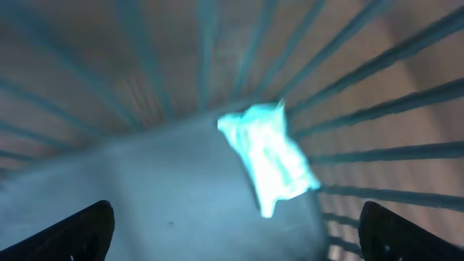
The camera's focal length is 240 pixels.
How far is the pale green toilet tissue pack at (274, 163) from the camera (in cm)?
28.4
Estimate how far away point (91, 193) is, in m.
0.259
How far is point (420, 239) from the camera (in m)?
0.063
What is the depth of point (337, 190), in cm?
26.0
